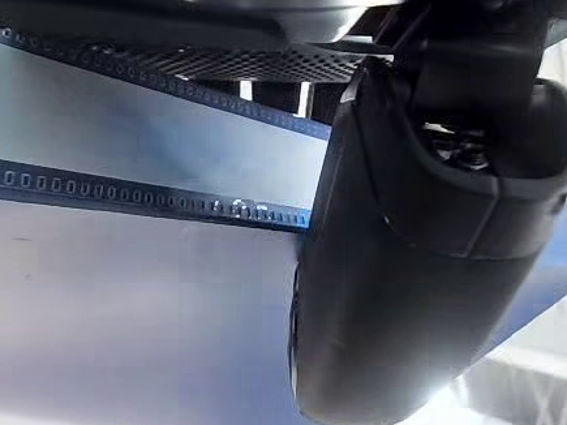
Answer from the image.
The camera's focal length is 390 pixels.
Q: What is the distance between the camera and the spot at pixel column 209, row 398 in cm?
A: The camera is separated from the spot at pixel column 209, row 398 by 14.9 cm.
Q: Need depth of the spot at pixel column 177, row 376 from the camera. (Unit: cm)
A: Looking through the camera, the spot at pixel column 177, row 376 is about 13.4 cm away.
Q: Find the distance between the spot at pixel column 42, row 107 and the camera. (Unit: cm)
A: Seen from the camera, the spot at pixel column 42, row 107 lies at a depth of 7.8 cm.
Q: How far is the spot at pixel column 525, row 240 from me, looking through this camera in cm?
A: The z-distance from the camera to the spot at pixel column 525, row 240 is 5.0 cm.
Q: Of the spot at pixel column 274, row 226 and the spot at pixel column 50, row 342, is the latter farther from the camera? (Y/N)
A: Y
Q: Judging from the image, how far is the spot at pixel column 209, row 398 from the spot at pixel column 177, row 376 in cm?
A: The segment joining the spot at pixel column 209, row 398 and the spot at pixel column 177, row 376 has a length of 2.2 cm.
